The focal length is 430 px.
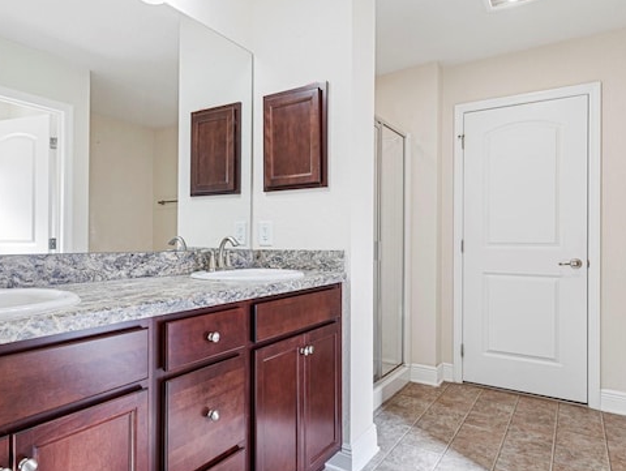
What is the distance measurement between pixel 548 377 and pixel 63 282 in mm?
2875

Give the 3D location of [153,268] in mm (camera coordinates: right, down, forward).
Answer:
(-663, 135, 1737)

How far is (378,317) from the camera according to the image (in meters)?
2.72

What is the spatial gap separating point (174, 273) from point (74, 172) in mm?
584

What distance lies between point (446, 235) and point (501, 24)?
1.38 metres

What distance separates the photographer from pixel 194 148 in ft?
6.32

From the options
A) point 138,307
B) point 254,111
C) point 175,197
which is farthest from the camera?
point 254,111

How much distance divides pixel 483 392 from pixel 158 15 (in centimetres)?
293

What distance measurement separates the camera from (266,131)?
2.14 m

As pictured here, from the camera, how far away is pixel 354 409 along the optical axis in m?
1.95

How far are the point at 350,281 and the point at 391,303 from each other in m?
1.10

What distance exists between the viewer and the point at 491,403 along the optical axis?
278 cm

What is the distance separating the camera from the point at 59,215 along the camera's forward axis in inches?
55.3

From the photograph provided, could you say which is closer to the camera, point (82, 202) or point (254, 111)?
point (82, 202)

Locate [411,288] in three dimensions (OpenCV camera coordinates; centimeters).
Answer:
(71, 39, 324)

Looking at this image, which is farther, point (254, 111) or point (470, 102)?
point (470, 102)

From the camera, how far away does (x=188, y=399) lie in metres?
1.12

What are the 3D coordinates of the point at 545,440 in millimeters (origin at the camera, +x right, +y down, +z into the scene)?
(1166, 1034, 2284)

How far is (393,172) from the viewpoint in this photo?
3042mm

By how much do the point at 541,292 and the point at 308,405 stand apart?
1989 mm

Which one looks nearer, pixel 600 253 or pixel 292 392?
pixel 292 392

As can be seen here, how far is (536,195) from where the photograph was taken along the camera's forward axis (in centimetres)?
293

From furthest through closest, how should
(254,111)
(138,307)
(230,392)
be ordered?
(254,111) > (230,392) > (138,307)
